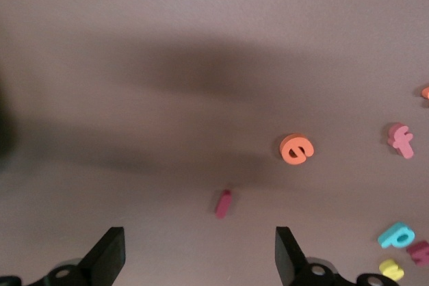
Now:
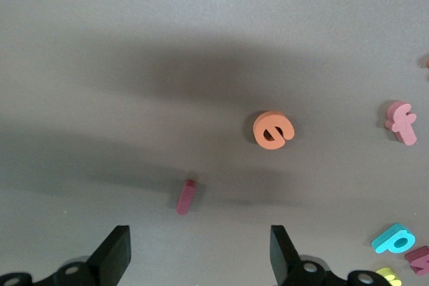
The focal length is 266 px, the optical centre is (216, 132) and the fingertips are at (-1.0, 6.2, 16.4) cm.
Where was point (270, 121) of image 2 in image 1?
[294, 142]
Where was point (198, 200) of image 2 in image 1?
[234, 207]
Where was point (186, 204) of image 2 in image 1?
[224, 210]
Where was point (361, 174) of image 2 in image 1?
[368, 181]
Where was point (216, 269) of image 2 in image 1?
[245, 265]
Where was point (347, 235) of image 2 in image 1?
[357, 233]
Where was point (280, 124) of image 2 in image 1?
[302, 145]
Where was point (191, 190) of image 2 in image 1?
[228, 198]
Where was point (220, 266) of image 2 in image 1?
[248, 262]
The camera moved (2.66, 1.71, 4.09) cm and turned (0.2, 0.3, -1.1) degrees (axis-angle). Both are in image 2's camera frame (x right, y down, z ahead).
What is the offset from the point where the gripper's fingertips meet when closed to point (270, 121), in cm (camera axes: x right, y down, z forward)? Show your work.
Match in image 1: (294, 142)
Lens distortion: small
Corrected for the turn = (294, 142) rotated by (-0.2, -0.3, 1.1) degrees = (292, 144)
Shift in y = 144 - 121 = 23 px
Pixels from centre = 144 - 132 = 12 px
Depth = (focal length * move down - pixels from centre * move ahead) / shift = (266 * 1.71 - 12 * 4.09) / 23 = (454.86 - 49.08) / 23 = 405.78 / 23 = 17.6 cm
Right of the camera = (x - centre x) * depth / focal length = (270 - 216) * 17.6 / 266 = 3.6 cm
Down from the camera = (y - centre y) * depth / focal length = (121 - 132) * 17.6 / 266 = -0.7 cm
Offset = (right, down, depth) - fingertips = (3.6, -0.7, 17.6) - (-1.0, 6.2, 16.4) = (4.6, -6.9, 1.2) cm
Would the fingertips close on that exact spot? no
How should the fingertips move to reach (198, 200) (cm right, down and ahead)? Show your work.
Match in image 1: (234, 207)
Lens distortion: small
Corrected for the turn = (234, 207) rotated by (-0.2, -0.3, 1.1) degrees = (231, 208)
Shift in x = 231 - 198 = 33 px
Pixels from centre = 231 - 216 = 15 px
Depth = (focal length * move right - pixels from centre * move ahead) / shift = (266 * 2.66 - 15 * 4.09) / 33 = (707.56 - 61.35) / 33 = 646.21 / 33 = 19.6 cm
Right of the camera = (x - centre x) * depth / focal length = (198 - 216) * 19.6 / 266 = -1.3 cm
Down from the camera = (y - centre y) * depth / focal length = (200 - 132) * 19.6 / 266 = 5.0 cm
Offset = (right, down, depth) - fingertips = (-1.3, 5.0, 19.6) - (-1.0, 6.2, 16.4) = (-0.3, -1.2, 3.2) cm
Would the fingertips close on that exact spot? no
